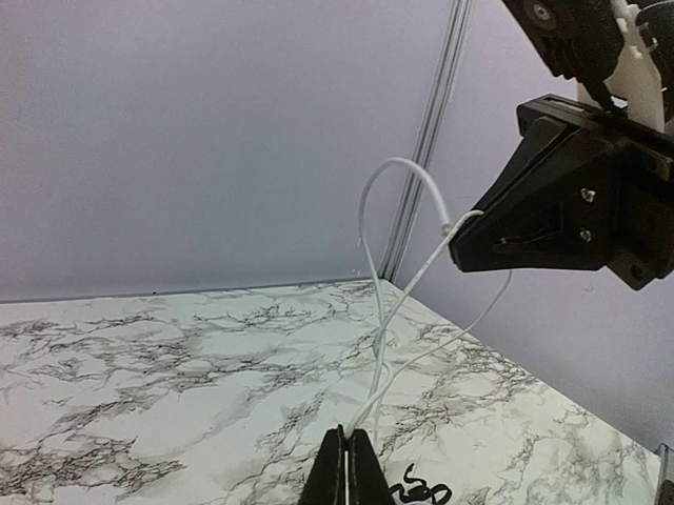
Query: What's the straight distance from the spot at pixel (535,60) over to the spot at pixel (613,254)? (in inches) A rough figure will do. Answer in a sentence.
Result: The spot at pixel (535,60) and the spot at pixel (613,254) are 25 inches apart.
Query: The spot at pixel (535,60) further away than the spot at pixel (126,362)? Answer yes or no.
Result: Yes
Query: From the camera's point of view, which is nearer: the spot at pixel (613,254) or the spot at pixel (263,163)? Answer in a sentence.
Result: Comparing the spot at pixel (613,254) and the spot at pixel (263,163), the smaller distance from the camera belongs to the spot at pixel (613,254).
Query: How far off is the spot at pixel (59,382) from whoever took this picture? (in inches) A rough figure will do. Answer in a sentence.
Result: The camera is separated from the spot at pixel (59,382) by 11 inches.
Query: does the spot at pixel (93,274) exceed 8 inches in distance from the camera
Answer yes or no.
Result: Yes
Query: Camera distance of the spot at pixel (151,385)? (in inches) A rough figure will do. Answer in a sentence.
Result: The picture puts the spot at pixel (151,385) at a depth of 13 inches.
